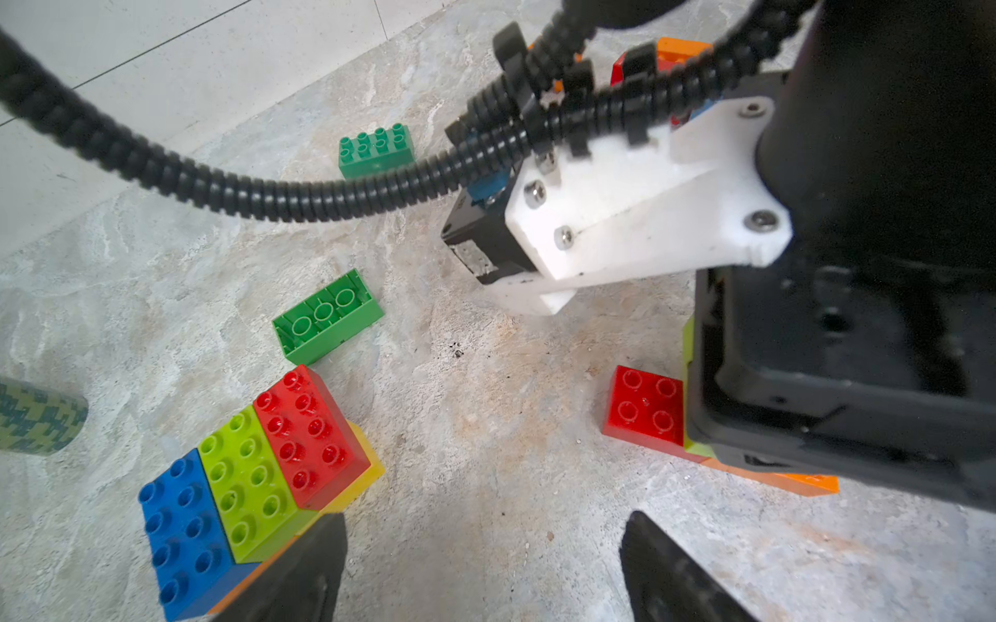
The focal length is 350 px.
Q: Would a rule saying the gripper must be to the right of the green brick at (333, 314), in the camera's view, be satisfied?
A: yes
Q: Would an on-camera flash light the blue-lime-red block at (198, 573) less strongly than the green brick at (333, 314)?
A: no
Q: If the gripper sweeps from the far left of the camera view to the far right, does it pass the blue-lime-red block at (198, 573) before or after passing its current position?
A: before
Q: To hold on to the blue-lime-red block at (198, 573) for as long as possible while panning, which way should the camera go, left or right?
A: left
